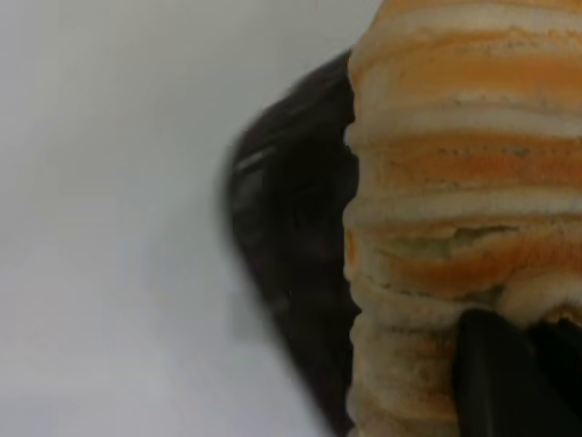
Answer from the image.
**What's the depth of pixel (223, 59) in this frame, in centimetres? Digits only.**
27.7

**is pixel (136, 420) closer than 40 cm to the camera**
yes

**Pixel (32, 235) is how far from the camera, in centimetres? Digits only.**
28.9

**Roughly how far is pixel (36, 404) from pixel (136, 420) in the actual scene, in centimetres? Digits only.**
5.4

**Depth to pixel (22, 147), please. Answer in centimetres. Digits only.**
28.7

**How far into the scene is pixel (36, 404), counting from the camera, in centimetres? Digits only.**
29.4

